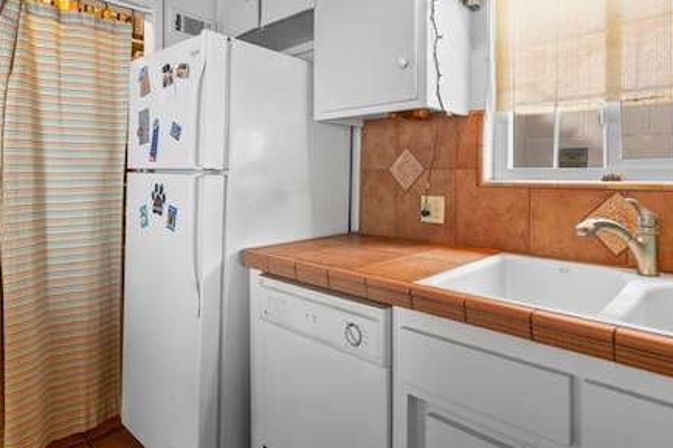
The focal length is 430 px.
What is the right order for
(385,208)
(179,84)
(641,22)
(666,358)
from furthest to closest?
(385,208), (179,84), (641,22), (666,358)

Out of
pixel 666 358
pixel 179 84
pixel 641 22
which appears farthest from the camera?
pixel 179 84

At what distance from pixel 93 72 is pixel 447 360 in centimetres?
202

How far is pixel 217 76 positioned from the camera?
5.08 feet

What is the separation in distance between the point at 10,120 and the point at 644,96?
94.3 inches

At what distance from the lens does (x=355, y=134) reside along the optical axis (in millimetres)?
2097

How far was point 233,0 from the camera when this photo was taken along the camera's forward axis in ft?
7.44

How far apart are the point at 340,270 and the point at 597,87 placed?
1064 mm

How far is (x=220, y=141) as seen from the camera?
1.59 metres

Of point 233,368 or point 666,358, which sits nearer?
point 666,358

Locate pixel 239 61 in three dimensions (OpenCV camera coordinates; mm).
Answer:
(-349, -607, 1599)

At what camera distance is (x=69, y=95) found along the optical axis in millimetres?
2050

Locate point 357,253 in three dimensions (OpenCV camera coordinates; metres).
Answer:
(0.08, 0.10, 1.57)

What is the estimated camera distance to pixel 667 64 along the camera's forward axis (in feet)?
3.89

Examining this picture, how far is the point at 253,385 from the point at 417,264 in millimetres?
775

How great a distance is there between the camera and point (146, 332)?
1.92m

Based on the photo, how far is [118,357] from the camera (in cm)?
233

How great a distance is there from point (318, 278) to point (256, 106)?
74 cm

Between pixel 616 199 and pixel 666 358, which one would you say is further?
pixel 616 199

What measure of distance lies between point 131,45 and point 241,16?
54 centimetres

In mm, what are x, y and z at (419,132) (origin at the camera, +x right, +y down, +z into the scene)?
(367, -401, 1811)

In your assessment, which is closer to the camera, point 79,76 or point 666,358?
point 666,358

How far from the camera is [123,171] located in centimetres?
221
